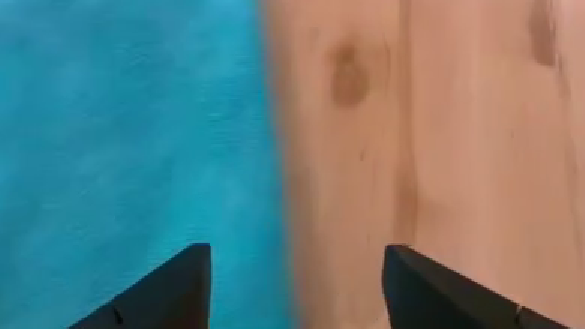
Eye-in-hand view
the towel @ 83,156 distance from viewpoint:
18.7 cm
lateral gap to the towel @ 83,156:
left: 7.9 cm
